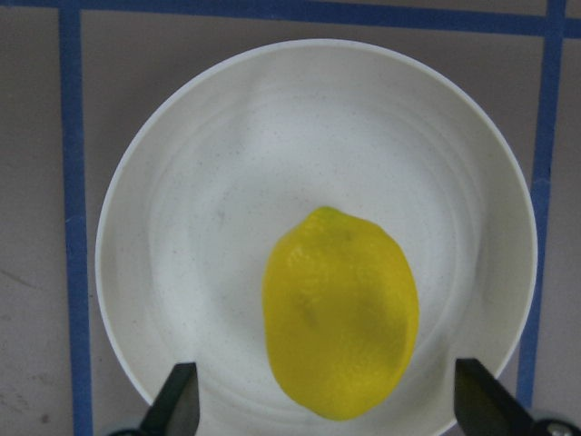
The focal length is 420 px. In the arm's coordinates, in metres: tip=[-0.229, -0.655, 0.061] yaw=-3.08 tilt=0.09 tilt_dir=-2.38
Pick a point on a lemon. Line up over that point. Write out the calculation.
Lemon: pixel (340, 313)
Going straight down, the gripper lands at: (323, 370)
Offset right in the picture ≈ 0.005 m
Offset up in the picture ≈ 0.024 m
Picture right, in the arm's axes = (cos(yaw), sin(yaw)) = (cos(-3.08), sin(-3.08)) = (-0.998, -0.062)
Picture up, in the arm's axes = (-sin(yaw), cos(yaw)) = (0.062, -0.998)
Move = offset right × picture right + offset up × picture up = 0.005 × (-0.998, -0.062) + 0.024 × (0.062, -0.998) = (-0.004, -0.024) m
Target = tip + move = (-0.229, -0.655) + (-0.004, -0.024) = (-0.233, -0.679) m
Length of the move = √((-0.004)² + (-0.024)²) = 0.024 m
Lined up to begin with (within 0.02 m)? 0.024 ≥ 0.02, so no
